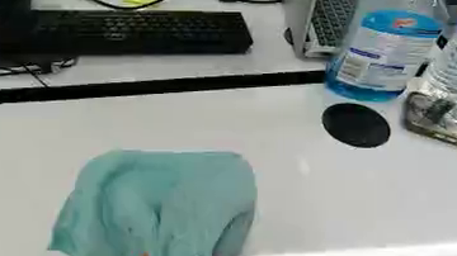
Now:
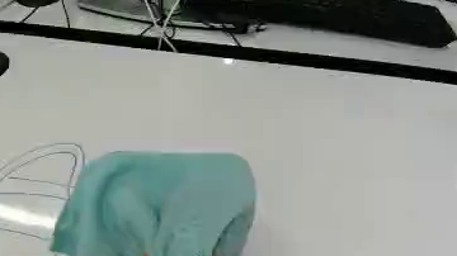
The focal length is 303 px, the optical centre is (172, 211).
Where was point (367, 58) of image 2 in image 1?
[173, 76]
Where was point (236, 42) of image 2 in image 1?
[41, 83]
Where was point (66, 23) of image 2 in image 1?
out of view
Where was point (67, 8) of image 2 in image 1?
out of view
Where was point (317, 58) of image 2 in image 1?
[126, 85]
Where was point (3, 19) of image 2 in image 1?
out of view
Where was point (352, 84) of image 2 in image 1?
[158, 106]
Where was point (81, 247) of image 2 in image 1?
moved
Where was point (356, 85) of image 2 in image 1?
[161, 106]
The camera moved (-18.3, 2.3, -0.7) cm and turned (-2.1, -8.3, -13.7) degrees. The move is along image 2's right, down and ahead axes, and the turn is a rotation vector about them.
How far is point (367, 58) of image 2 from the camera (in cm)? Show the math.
Same point in image 1: (173, 76)
Lens distortion: small
Without the rotation = (173, 76) rotated by (2.1, 8.3, 13.7) degrees = (252, 69)
Parallax in x = 252 - 367 = -115 px
Pixels from centre = 252 - 172 = 80 px
Depth = (focal length * move right - pixels from centre * move ahead) / parallax = (303 * (-18.3) - 80 * (-0.7)) / (-115) = (-5544.9 - (-56)) / (-115) = -5488.9 / (-115) = 47.7 cm
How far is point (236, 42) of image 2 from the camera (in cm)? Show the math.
Same point in image 1: (41, 83)
Lens distortion: small
Without the rotation = (41, 83) rotated by (2.1, 8.3, 13.7) degrees = (122, 54)
Parallax in x = 122 - 236 = -114 px
Pixels from centre = 122 - 172 = -50 px
Depth = (focal length * move right - pixels from centre * move ahead) / parallax = (303 * (-18.3) - (-50) * (-0.7)) / (-114) = (-5544.9 - 35) / (-114) = -5579.9 / (-114) = 48.9 cm
